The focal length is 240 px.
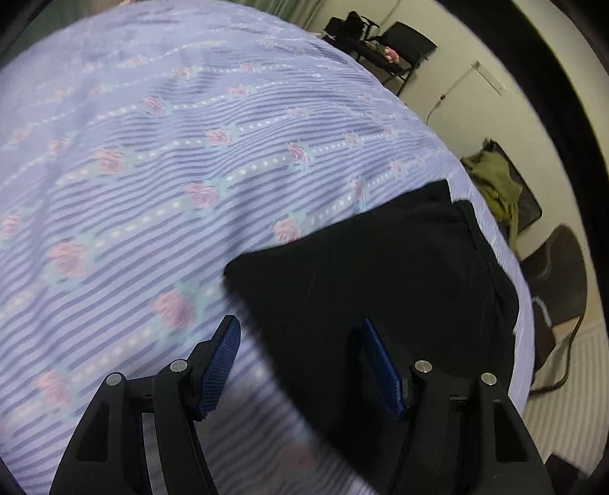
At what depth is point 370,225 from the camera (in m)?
0.153

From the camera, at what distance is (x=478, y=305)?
16.4 centimetres

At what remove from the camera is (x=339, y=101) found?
260mm

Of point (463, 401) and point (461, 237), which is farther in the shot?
point (461, 237)

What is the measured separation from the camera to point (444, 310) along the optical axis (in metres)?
0.148

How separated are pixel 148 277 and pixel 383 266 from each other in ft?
0.432

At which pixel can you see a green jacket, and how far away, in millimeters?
(495, 181), 1169 millimeters

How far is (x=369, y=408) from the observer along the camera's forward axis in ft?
0.330

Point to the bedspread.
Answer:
[149, 158]

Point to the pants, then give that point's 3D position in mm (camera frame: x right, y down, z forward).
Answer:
(382, 275), at (48, 17, 141)

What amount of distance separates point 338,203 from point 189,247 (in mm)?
108

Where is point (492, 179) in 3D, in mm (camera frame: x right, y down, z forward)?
(1252, -468, 1176)

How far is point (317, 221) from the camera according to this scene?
15.5 centimetres

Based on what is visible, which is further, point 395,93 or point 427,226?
point 395,93

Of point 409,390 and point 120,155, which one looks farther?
point 120,155

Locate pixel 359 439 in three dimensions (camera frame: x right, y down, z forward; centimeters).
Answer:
(3.0, 10.1, 9.4)

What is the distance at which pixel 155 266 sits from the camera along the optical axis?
97mm

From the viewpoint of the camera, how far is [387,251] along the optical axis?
149mm

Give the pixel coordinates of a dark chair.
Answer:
[557,282]

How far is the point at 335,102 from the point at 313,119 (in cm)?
7.6

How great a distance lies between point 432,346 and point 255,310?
11.8 centimetres
